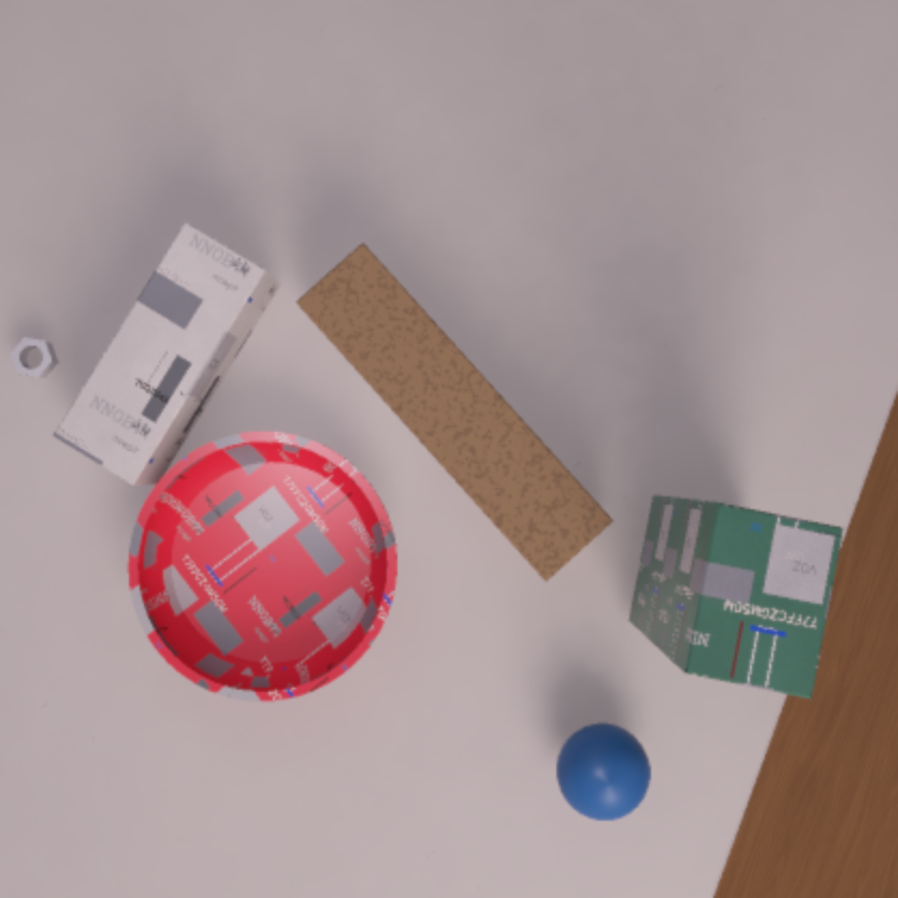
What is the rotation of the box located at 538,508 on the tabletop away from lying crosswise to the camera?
48 degrees
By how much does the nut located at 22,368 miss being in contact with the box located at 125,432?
2.7 cm
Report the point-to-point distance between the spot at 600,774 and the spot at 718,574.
13.6 cm
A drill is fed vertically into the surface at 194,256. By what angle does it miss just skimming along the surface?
90 degrees
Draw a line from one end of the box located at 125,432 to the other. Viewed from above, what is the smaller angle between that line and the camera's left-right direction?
59 degrees
